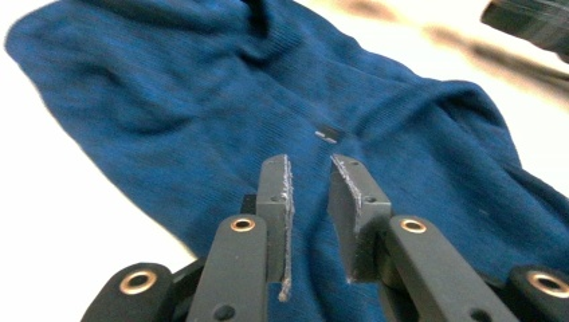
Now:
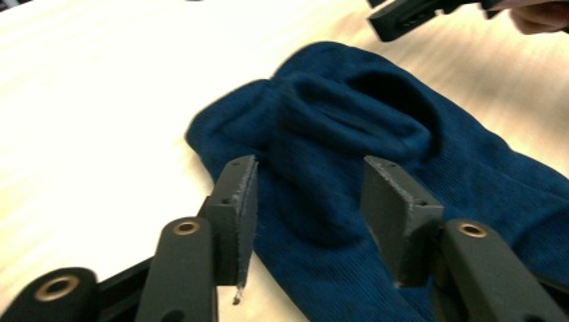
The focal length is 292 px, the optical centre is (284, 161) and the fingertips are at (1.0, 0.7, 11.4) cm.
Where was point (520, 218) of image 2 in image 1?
[365, 103]
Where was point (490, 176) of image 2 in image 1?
[344, 73]
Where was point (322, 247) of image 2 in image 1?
[146, 133]
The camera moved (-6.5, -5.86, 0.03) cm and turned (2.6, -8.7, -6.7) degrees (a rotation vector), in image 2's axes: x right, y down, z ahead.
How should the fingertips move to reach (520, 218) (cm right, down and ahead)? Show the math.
In image 1: (365, 103)
Lens distortion: small
Without the rotation = (365, 103) rotated by (-2.6, 8.7, 6.7) degrees = (420, 127)
Parallax in x = 420 − 520 = -100 px
Pixels from centre = 420 − 284 = 136 px
Depth = (focal length × move right − pixels from centre × move ahead) / parallax = (292 × (-6.5) − 136 × 0.03) / (-100) = (-1898 − 4.08) / (-100) = -1902.08 / (-100) = 19.0 cm
Right of the camera = (x − centre x) × depth / focal length = (520 − 284) × 19.0 / 292 = 15.4 cm
Down from the camera = (y − centre y) × depth / focal length = (218 − 161) × 19.0 / 292 = 3.7 cm
From the fingertips = (right, down, depth) − fingertips = (15.4, 3.7, 19.0) − (1.0, 0.7, 11.4) = (14.4, 3.0, 7.6) cm
Would closing now pinch that exact spot? no
